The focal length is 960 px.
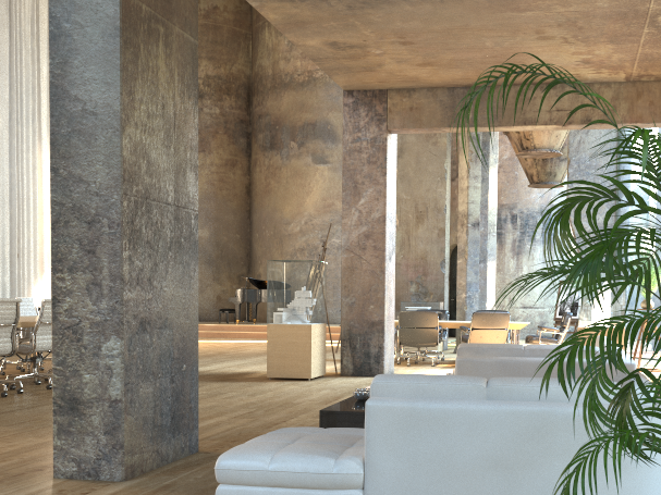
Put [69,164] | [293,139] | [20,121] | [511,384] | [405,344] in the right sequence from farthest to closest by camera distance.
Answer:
[293,139], [20,121], [405,344], [69,164], [511,384]

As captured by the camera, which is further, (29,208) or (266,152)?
(266,152)

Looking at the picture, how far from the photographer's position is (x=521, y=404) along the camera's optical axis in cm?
399

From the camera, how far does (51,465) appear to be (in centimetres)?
596

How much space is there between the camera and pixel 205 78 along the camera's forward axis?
28.8 m

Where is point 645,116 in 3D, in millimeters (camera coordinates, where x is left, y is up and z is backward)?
(-3987, 1645, -12205)

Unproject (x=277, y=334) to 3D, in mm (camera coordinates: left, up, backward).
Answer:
(685, -1124, -12305)

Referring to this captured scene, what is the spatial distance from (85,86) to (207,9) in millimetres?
24121

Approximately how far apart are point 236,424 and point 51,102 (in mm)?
3304

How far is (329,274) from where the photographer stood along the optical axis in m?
27.0

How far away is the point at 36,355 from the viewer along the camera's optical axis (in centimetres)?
1238

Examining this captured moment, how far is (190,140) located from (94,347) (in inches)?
64.8

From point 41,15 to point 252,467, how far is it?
1842 cm

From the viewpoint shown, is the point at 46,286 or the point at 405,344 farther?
the point at 46,286

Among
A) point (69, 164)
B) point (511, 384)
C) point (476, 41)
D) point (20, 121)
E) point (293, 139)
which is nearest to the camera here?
point (511, 384)

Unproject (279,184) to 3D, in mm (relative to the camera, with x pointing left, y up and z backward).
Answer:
(1441, 1757, -27751)

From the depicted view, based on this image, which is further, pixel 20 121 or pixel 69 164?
pixel 20 121

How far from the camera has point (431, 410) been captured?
4.05 metres

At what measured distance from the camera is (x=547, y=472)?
3.91 meters

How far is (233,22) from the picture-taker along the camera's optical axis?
1154 inches

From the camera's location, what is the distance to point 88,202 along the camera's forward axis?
18.2ft

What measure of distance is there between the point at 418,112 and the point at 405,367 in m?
4.09

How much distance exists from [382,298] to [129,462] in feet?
25.2
